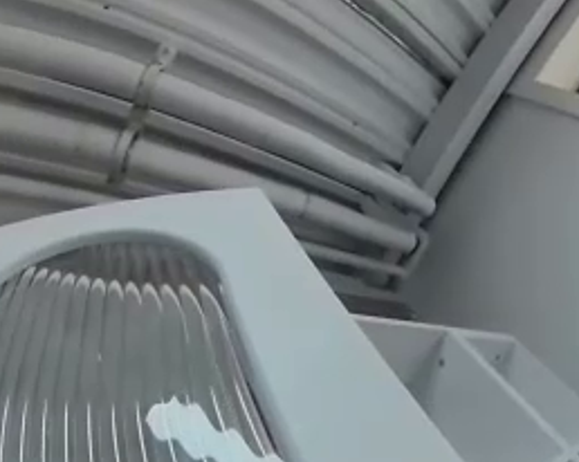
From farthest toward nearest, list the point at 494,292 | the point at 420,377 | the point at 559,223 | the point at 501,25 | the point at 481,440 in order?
the point at 501,25, the point at 494,292, the point at 559,223, the point at 420,377, the point at 481,440

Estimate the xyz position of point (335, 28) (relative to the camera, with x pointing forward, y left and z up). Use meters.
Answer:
(1.247, -0.118, 0.754)

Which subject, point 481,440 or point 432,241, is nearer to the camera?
point 481,440

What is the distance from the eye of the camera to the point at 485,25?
1326mm

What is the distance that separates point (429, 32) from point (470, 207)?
76.9 centimetres

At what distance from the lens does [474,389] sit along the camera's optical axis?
1.555ft

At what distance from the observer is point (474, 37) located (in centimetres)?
136.5

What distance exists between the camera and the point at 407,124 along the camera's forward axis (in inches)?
59.03

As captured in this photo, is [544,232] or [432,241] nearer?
[544,232]

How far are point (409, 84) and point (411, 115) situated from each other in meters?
0.140

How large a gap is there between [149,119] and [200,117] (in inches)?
16.19

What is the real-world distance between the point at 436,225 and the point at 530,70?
0.808m

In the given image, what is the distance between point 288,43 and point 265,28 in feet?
0.311

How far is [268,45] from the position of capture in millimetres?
1231

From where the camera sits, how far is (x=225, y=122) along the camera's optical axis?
2.936 feet

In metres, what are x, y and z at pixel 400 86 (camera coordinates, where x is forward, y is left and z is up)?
(1.402, -0.424, 0.632)

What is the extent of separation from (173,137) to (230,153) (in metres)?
0.198

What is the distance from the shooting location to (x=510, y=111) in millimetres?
1236

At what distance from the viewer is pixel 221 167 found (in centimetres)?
96.1

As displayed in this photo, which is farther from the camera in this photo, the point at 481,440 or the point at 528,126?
the point at 528,126

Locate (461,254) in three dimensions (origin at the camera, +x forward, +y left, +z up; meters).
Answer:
(1.237, -0.666, -0.074)

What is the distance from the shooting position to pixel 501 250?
3.541ft

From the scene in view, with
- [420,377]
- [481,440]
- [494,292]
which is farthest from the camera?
[494,292]
